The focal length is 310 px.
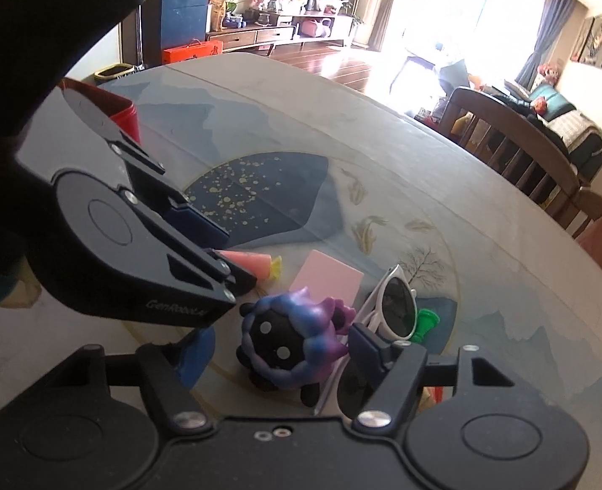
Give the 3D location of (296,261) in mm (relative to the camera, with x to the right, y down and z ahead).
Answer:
(-3, 12, 228)

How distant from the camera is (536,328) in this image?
0.234m

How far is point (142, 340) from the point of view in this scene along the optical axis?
0.540 feet

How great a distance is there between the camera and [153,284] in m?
0.083

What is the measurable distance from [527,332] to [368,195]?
0.676ft

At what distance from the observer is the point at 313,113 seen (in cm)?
39.1

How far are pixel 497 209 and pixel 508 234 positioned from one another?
0.140 feet

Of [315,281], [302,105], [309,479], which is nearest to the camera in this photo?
[309,479]

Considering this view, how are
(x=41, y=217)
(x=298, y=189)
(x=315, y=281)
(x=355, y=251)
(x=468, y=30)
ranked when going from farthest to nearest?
(x=468, y=30) > (x=298, y=189) > (x=355, y=251) > (x=315, y=281) > (x=41, y=217)

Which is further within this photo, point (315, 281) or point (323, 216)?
point (323, 216)

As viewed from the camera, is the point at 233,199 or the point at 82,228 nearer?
the point at 82,228

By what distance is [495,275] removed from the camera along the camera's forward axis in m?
0.265

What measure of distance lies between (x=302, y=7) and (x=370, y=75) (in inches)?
43.58

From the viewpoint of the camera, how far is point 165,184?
156mm

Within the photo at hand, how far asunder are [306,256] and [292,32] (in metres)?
3.362

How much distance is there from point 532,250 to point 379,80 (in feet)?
11.079

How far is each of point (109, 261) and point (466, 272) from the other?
0.276 meters

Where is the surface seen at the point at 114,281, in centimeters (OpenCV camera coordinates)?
(-4.9, 0.9, 7.2)

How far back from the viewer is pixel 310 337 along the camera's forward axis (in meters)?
0.141

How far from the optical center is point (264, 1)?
239.6cm

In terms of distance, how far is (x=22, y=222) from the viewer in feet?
0.198

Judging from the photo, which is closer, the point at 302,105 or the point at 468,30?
the point at 302,105

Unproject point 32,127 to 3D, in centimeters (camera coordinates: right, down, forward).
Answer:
(-7.7, -3.5, 6.1)
